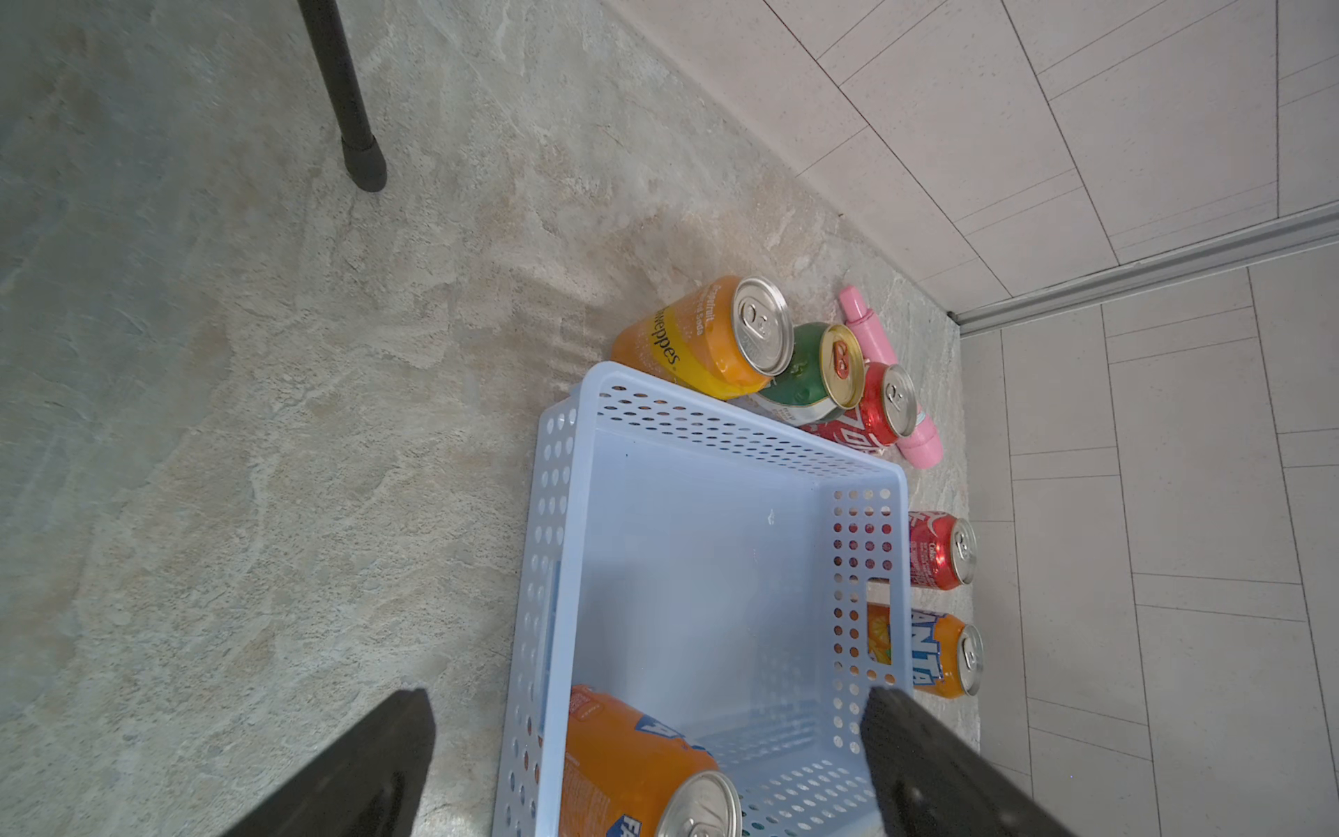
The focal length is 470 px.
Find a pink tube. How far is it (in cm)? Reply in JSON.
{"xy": [923, 448], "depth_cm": 55.4}
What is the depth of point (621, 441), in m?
0.32
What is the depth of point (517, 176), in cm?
30.1
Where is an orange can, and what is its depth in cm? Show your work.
Pixel: (718, 341)
Edges: (682, 298), (733, 397)
Size in the image = √((733 - 682)² + (397 - 298)²) = 111 px
Actual size ≈ 6.0 cm
Distance = focal length · actual size / size in the image = 470 · 6.0 / 111 = 25.4 cm
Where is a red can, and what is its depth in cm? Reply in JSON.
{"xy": [941, 536], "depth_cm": 39.5}
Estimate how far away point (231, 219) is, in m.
0.21
